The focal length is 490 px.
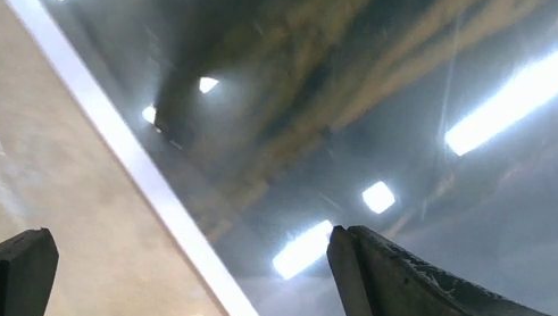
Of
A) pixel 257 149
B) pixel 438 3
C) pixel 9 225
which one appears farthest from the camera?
pixel 9 225

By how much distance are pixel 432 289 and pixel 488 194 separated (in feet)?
0.395

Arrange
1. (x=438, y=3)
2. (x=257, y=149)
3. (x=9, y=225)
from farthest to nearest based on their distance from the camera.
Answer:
(x=9, y=225) > (x=257, y=149) > (x=438, y=3)

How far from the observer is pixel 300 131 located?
0.198 m

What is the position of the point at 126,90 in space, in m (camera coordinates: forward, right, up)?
(0.196, -0.063, 0.028)

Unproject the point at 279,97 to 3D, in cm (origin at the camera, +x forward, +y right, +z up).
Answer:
(19.3, -0.1, 2.4)

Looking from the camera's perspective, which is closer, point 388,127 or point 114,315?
point 388,127

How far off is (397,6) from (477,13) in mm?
28

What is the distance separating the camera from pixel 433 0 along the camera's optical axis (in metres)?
0.178

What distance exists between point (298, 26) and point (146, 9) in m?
0.059

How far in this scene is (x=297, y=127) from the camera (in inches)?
7.78

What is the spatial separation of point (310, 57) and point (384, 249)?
0.090 m

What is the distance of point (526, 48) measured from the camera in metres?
0.183

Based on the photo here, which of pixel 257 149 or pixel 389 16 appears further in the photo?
pixel 257 149

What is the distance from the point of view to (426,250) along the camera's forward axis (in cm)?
21.4

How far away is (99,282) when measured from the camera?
0.231m

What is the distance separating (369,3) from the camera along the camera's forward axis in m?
0.180

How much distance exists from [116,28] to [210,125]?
0.176 feet

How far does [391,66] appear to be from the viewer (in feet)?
0.615

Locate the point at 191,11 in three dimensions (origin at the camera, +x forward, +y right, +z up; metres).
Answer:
(0.183, -0.034, 0.056)

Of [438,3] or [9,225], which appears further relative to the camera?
[9,225]

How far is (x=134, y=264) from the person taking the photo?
0.226 meters

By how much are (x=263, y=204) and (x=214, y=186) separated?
0.022 meters
